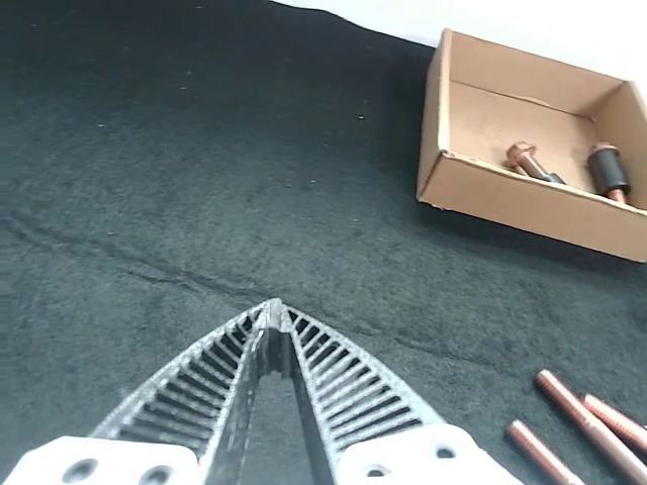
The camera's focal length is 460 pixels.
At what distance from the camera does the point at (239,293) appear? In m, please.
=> 0.215 m.
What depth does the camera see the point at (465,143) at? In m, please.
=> 0.319 m.
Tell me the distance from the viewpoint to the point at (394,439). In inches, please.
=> 3.1 in.
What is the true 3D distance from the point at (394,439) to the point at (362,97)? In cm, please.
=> 28.6 cm.
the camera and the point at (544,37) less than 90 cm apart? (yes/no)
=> Yes.
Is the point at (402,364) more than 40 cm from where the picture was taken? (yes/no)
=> No.
